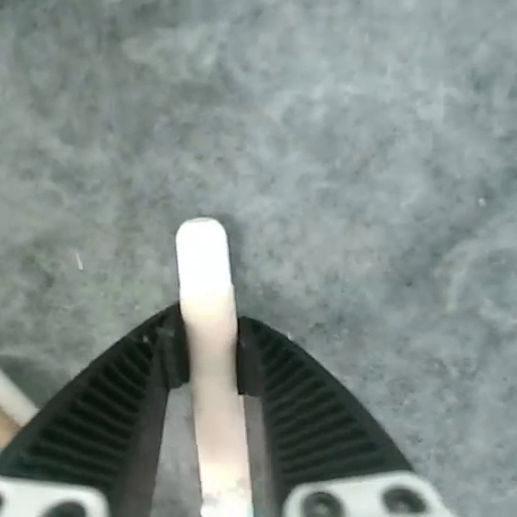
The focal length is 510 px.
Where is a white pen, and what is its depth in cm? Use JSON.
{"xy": [206, 274], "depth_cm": 11.5}
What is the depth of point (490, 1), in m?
0.106
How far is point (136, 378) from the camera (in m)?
0.104
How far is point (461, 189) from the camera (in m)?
0.117
